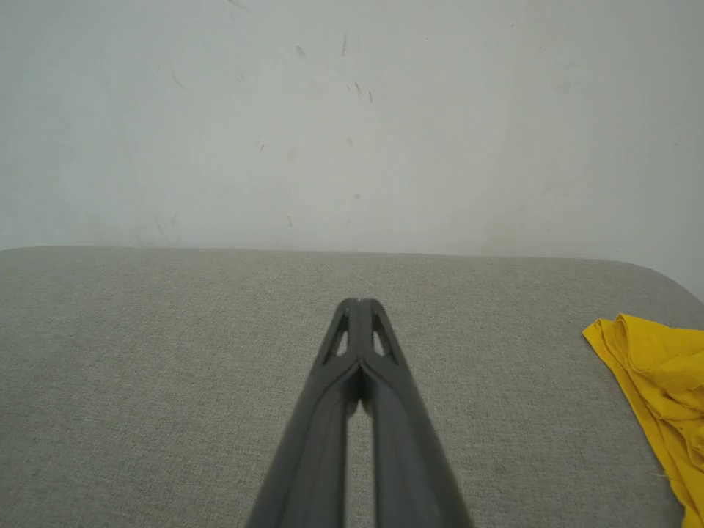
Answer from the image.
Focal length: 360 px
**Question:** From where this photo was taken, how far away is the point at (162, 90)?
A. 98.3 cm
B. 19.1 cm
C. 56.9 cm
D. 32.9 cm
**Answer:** C.

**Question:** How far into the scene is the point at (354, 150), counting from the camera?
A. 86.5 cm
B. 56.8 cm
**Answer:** B.

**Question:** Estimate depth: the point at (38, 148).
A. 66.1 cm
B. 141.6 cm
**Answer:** A.

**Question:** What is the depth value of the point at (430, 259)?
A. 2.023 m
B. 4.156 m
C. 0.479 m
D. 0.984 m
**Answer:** C.

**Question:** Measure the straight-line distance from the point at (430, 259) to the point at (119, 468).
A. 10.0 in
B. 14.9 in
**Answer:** B.

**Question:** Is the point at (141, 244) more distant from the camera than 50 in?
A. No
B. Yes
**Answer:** A.

